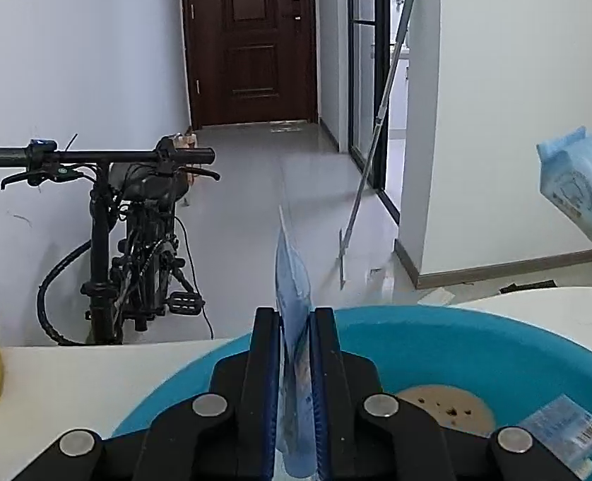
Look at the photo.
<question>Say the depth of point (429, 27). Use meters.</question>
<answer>roughly 1.33m</answer>
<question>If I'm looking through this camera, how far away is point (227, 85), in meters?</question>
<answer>roughly 3.87m</answer>
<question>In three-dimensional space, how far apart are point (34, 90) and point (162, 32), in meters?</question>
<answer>roughly 2.01m</answer>
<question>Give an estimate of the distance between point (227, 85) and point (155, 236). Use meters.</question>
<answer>roughly 2.94m</answer>
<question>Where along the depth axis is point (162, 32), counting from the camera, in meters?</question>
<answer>roughly 2.76m</answer>
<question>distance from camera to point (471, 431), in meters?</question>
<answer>roughly 0.26m</answer>
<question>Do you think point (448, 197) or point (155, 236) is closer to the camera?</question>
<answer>point (155, 236)</answer>
